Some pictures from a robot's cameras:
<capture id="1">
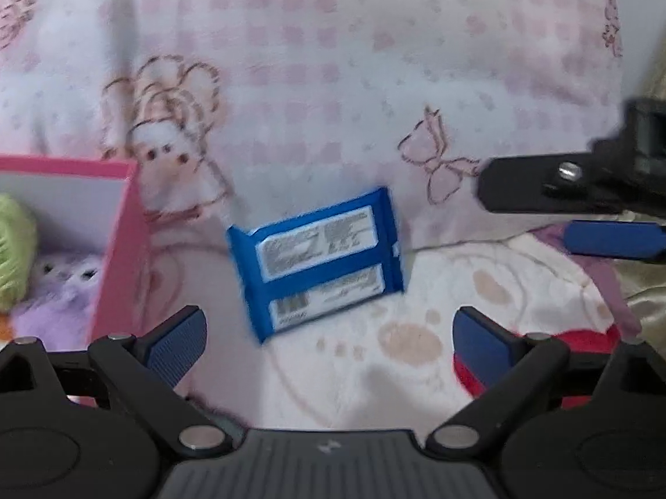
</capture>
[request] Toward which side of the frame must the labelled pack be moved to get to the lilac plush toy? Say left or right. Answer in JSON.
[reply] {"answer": "left"}
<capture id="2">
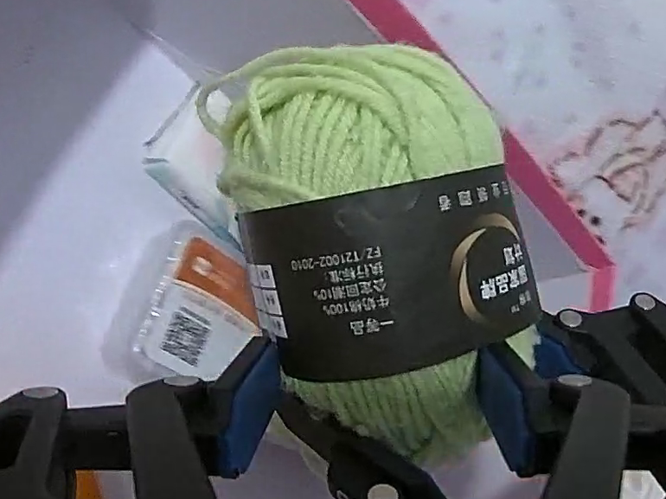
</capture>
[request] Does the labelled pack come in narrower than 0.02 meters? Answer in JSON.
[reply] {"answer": false}
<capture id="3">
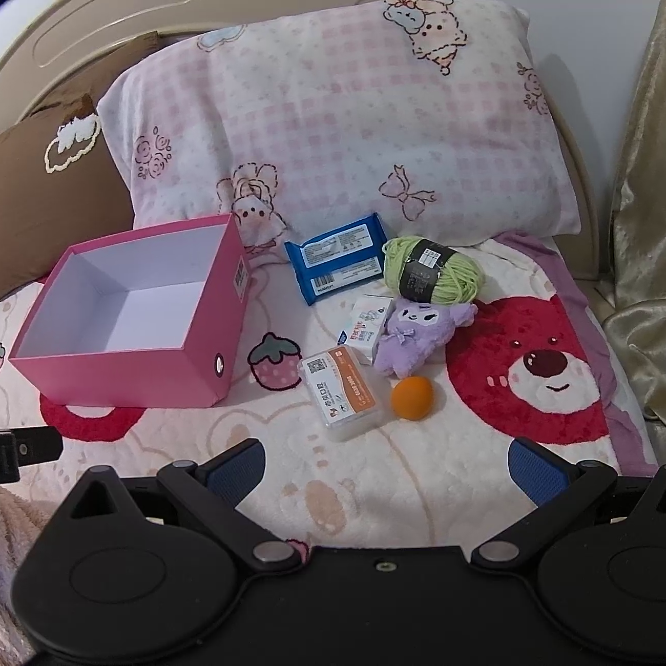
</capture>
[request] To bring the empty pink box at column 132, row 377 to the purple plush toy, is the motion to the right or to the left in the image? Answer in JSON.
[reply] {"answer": "right"}
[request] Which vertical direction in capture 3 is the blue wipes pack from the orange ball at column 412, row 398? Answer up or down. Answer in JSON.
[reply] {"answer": "up"}
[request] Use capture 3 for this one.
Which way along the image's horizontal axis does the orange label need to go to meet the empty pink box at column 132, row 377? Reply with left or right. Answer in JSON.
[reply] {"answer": "left"}
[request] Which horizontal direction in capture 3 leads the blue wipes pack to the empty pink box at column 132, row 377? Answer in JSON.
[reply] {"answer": "left"}
